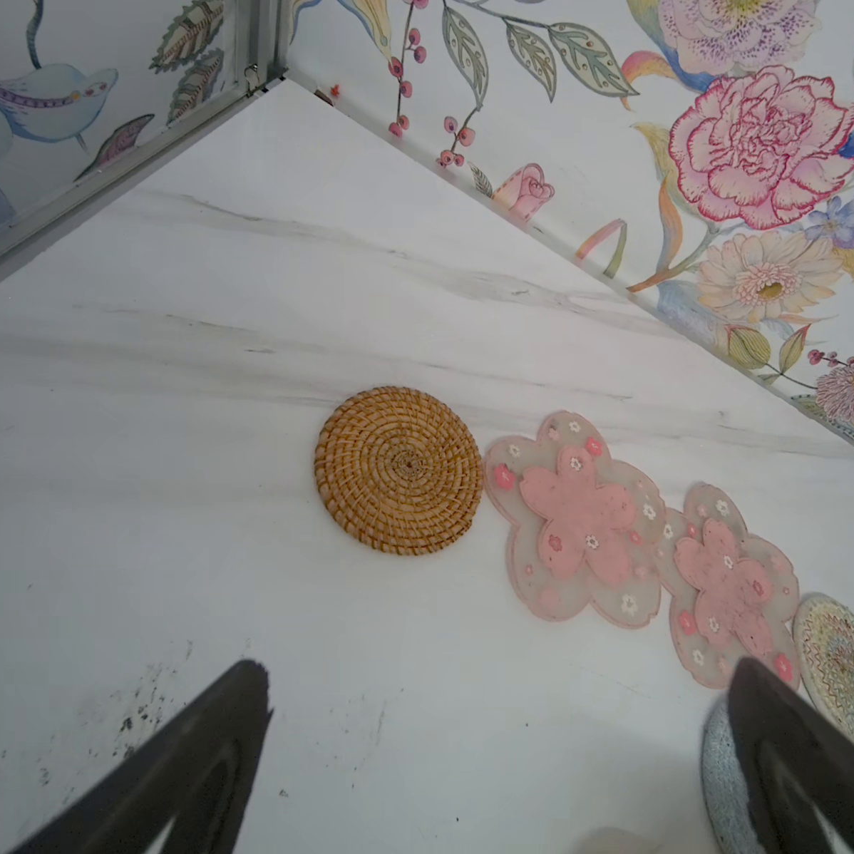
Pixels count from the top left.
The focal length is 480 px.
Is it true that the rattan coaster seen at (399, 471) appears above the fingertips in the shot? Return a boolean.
true

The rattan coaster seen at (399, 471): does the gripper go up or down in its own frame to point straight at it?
down

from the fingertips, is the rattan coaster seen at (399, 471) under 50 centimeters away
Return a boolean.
true

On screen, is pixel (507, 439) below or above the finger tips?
above

